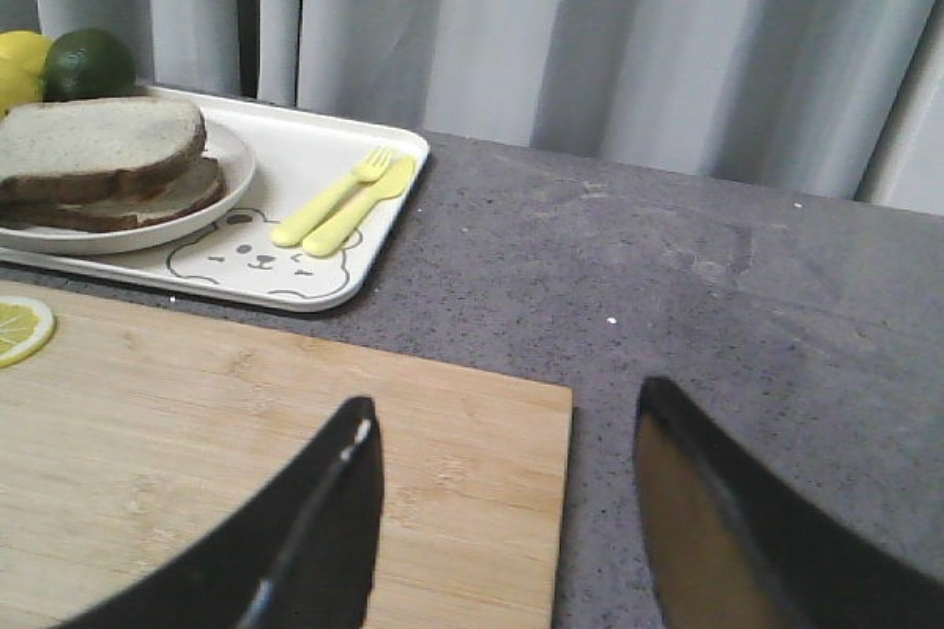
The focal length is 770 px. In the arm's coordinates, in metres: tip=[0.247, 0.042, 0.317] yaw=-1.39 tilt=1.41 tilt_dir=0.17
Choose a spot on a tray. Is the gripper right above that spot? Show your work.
Tray: at (229, 259)
Spot straight below the gripper: below the picture
Error right in the picture ≈ -0.163 m
Error up in the picture ≈ 0.341 m
Picture right, in the arm's axes = (cos(yaw), sin(yaw)) = (cos(-1.39), sin(-1.39)) = (0.180, -0.984)
Picture up, in the arm's axes = (-sin(yaw), cos(yaw)) = (0.984, 0.180)
Move = error right × picture right + error up × picture up = -0.163 × (0.180, -0.984) + 0.341 × (0.984, 0.180) = (0.306, 0.222) m
Target = tip + move = (0.247, 0.042) + (0.306, 0.222) = (0.553, 0.264) m
Length of the move = √(0.306² + 0.222²) = 0.378 m
Lined up (within 0.02 m)? 0.378 ≥ 0.02, so no
